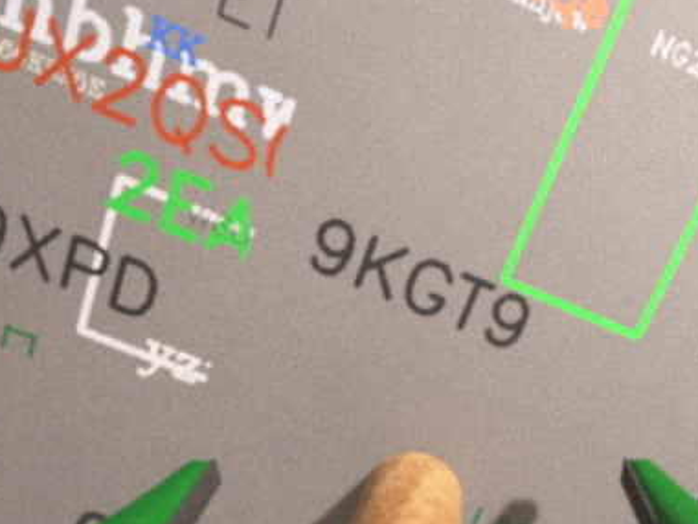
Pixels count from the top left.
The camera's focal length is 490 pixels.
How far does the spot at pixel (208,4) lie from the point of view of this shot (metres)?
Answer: 0.152
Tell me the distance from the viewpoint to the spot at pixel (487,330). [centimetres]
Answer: 13.8
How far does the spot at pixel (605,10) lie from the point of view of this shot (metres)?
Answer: 0.127
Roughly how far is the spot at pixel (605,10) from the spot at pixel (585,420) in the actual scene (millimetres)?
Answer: 114
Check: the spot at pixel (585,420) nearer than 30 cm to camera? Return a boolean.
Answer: true
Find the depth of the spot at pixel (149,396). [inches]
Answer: 6.5
